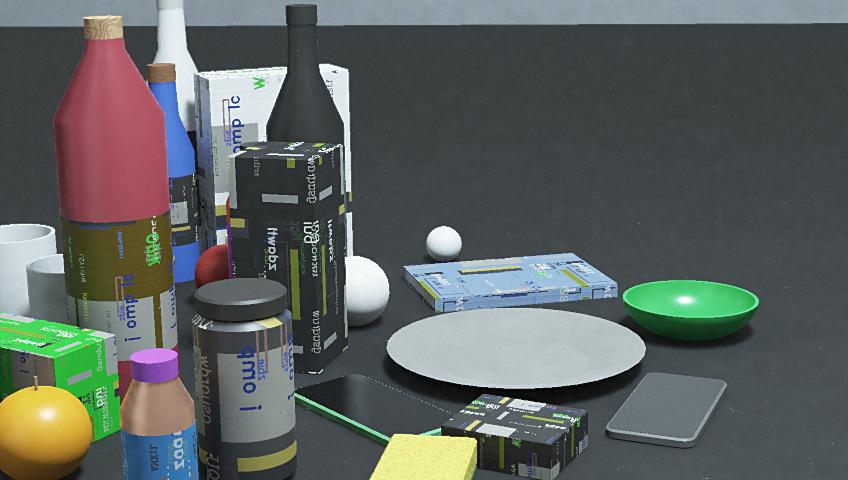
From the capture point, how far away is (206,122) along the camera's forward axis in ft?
4.912

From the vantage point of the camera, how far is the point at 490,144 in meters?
2.318

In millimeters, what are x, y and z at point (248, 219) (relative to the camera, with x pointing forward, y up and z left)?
(1197, 17, 150)

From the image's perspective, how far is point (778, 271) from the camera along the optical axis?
1524mm

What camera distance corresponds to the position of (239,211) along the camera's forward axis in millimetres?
1198

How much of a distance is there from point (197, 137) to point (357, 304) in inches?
13.22

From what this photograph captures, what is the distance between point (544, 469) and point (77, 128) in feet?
1.455

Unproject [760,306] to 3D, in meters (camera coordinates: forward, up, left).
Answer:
(1.397, -0.066, -0.335)

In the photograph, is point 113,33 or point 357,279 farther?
point 357,279

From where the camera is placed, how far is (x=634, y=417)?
3.556 ft

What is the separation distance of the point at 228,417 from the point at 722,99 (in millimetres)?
2004

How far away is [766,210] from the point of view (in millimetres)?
1815

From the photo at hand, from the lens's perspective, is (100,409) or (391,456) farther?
(100,409)

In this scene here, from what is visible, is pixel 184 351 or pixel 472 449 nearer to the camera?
pixel 472 449

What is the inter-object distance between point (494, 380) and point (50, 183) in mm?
1072

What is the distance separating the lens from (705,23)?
14.361 ft

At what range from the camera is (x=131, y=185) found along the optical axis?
1.103 meters
